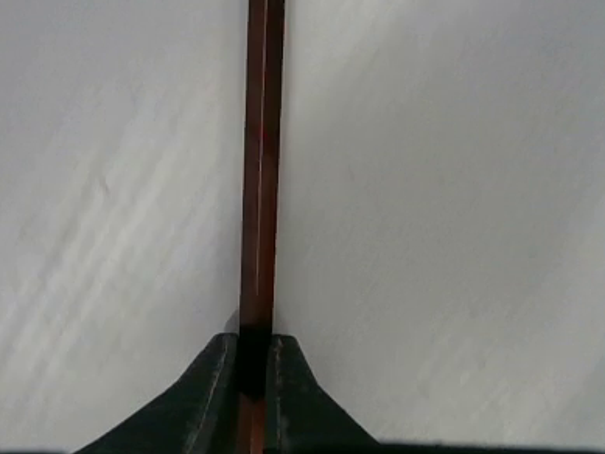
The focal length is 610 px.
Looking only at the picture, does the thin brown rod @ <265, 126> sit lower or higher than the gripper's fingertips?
Higher.
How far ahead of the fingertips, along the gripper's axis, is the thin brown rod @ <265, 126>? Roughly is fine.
Roughly 3 centimeters.
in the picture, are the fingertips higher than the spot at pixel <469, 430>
Yes.
